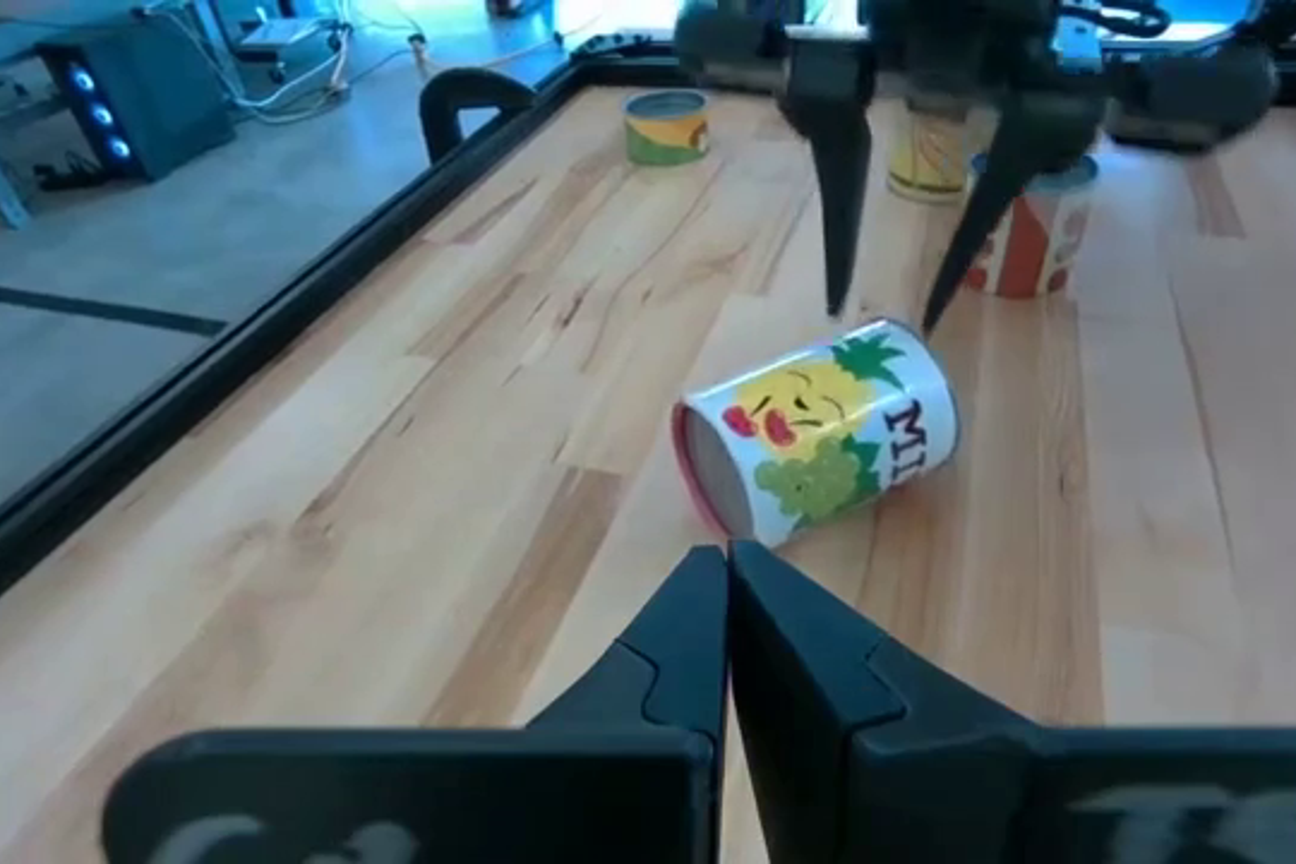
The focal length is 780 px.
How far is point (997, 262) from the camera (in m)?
0.392
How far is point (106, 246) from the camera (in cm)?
260.1
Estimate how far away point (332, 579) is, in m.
0.300
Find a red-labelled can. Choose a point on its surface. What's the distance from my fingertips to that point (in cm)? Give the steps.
Where the fingertips would meet: pixel (721, 576), depth ≈ 11.0 cm
Red-labelled can: pixel (1021, 267), depth ≈ 38.7 cm
Ahead = object depth - fingertip depth = 38.7 - 11.0 = 27.7 cm
Right of the fingertips ≈ 17.6 cm
Down from the fingertips ≈ -10.6 cm
Total distance = √(ahead² + right² + down²) = √(27.7² + 17.6² + (-10.6)²) = 34.5 cm
